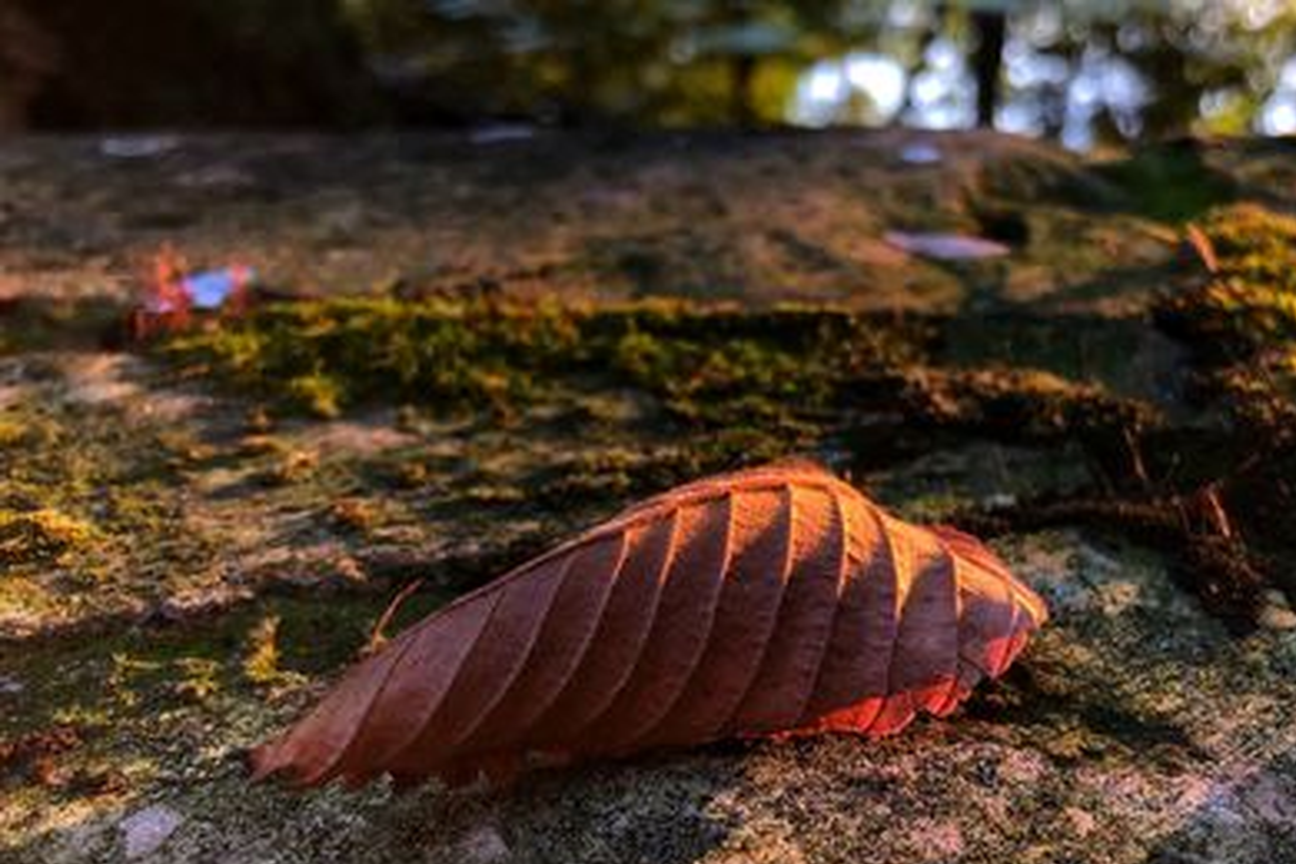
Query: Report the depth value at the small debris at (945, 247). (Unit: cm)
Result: Close to 50.3 cm.
